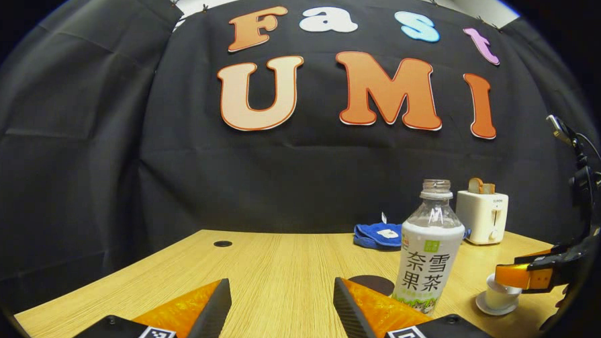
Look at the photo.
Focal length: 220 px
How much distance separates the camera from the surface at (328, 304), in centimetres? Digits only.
28.5
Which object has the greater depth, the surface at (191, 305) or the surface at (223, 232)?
surface at (223, 232)
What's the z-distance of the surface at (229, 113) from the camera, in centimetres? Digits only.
71.3
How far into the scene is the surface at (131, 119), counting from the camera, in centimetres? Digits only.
61.8
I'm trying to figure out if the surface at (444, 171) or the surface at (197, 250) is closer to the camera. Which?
surface at (197, 250)
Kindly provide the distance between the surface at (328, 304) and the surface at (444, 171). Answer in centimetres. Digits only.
67.4
